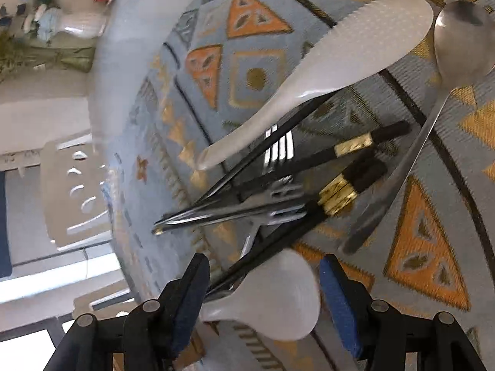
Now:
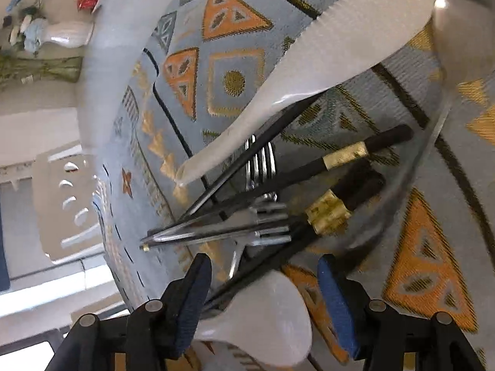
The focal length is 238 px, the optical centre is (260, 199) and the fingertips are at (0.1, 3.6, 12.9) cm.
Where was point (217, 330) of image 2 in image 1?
[226, 309]
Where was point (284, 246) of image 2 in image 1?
[297, 225]
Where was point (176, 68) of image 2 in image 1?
[199, 63]
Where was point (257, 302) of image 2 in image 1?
[268, 280]
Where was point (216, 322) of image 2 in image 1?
[225, 302]
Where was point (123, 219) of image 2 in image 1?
[136, 205]
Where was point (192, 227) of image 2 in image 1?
[208, 209]
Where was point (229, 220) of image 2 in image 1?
[245, 202]
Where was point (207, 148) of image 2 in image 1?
[227, 137]
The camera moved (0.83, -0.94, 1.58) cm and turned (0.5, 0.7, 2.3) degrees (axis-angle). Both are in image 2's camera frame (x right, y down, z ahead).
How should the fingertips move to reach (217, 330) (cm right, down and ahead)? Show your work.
In image 1: (226, 309)
Lens distortion: too large to triangulate
Estimated depth ≈ 16.9 cm
Right of the camera ≈ -3.4 cm
Down from the camera ≈ 10.6 cm
Offset = (right, down, depth) - fingertips = (-3.4, 10.6, 16.9) - (0.1, 3.6, 12.9) = (-3.5, 7.0, 4.0) cm
Between the fingers? no
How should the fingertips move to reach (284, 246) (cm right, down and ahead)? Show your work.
In image 1: (297, 225)
Lens distortion: small
Without the rotation = (297, 225) rotated by (-0.5, -0.7, -2.3) degrees = (295, 226)
Parallax in y = 226 - 246 = -20 px
Pixels from centre = 226 - 199 = 27 px
Depth = (focal length · move down - pixels from centre · move ahead) / parallax = (238 · (-0.94) - 27 · 1.58) / (-20) = (-223.72 - 42.66) / (-20) = -266.38 / (-20) = 13.3 cm
Right of the camera = (x - centre x) · depth / focal length = (284 - 260) · 13.3 / 238 = 1.3 cm
Down from the camera = (y - centre y) · depth / focal length = (246 - 199) · 13.3 / 238 = 2.6 cm
Offset = (right, down, depth) - fingertips = (1.3, 2.6, 13.3) - (0.1, 3.6, 12.9) = (1.2, -1.0, 0.4) cm
Between the fingers? maybe
